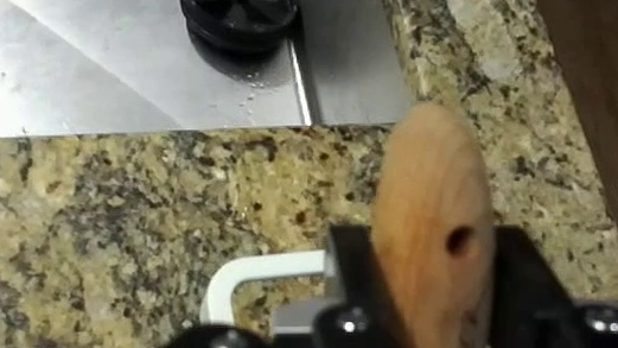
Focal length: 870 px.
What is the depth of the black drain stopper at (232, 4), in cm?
64.3
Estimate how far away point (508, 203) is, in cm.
44.2
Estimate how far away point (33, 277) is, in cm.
36.8
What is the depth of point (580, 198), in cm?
45.5
